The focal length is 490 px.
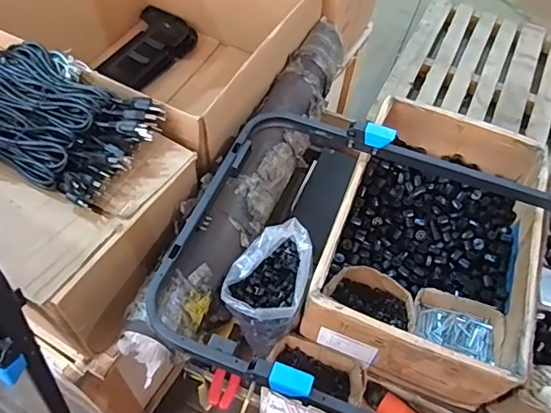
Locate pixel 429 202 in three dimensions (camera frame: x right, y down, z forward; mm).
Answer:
(328, -8, 1045)

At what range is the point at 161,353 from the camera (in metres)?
0.735

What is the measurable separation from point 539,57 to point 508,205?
1738 mm

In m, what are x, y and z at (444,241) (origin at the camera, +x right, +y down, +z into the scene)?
(0.345, 0.071, 1.002)

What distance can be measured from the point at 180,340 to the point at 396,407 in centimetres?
42.4

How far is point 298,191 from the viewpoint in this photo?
1.155 metres

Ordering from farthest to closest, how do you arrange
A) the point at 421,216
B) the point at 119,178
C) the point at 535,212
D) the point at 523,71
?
the point at 523,71 → the point at 421,216 → the point at 535,212 → the point at 119,178

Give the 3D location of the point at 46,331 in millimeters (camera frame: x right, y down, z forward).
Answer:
(-413, 226, 885)

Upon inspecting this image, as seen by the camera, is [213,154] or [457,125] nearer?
[213,154]

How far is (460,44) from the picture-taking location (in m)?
2.413

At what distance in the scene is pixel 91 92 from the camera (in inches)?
33.38

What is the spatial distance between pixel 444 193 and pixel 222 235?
1.692ft

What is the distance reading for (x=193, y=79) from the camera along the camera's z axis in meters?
1.329

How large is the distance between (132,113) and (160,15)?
68.2 centimetres

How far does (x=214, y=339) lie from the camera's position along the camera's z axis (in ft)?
2.268

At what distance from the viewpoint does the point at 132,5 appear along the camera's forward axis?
4.503 ft

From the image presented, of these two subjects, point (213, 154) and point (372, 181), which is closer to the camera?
point (213, 154)

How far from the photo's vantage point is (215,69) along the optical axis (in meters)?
1.350

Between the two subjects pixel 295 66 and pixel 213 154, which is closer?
pixel 213 154

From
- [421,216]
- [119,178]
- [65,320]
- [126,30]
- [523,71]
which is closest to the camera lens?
[65,320]

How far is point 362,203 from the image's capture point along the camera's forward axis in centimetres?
102.7

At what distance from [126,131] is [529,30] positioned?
244.2cm

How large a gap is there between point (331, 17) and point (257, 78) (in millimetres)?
325
